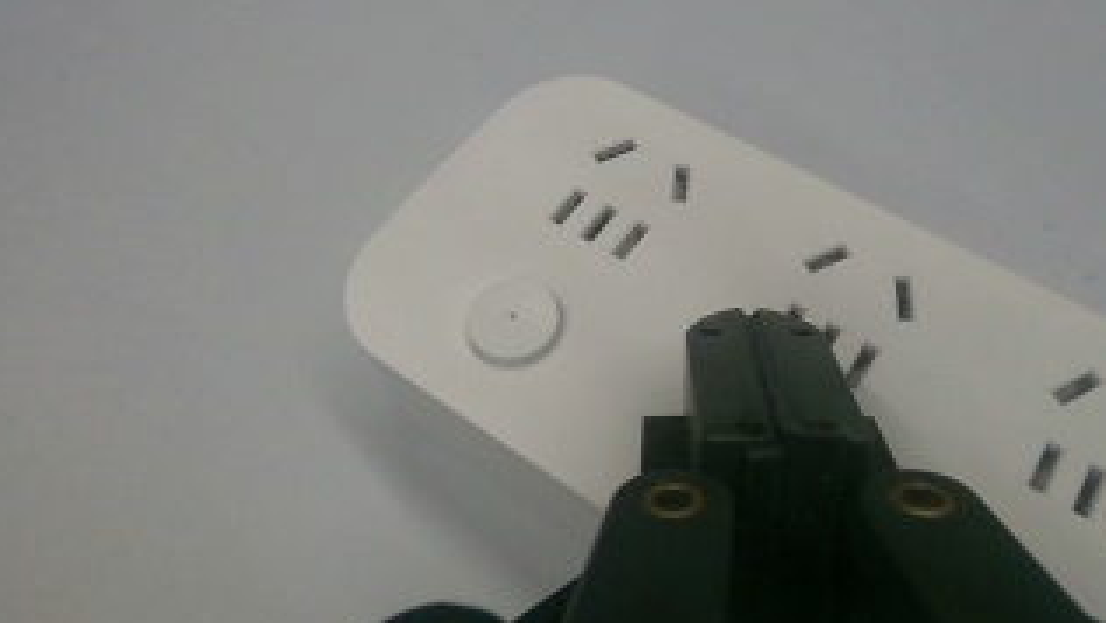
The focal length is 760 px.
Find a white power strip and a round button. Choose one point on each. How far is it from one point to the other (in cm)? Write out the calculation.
White power strip: at (600, 225), depth ≈ 12.7 cm
Round button: at (519, 309), depth ≈ 11.7 cm
Difference across the image ≈ 1.8 cm
Depth difference = 12.7 - 11.7 = 1.0 cm
Distance = √(difference across the image² + depth difference²) = √(1.8² + 1.0²) = 2.1 cm
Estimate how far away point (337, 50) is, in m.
0.191
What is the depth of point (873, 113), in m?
0.179
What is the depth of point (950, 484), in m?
0.073
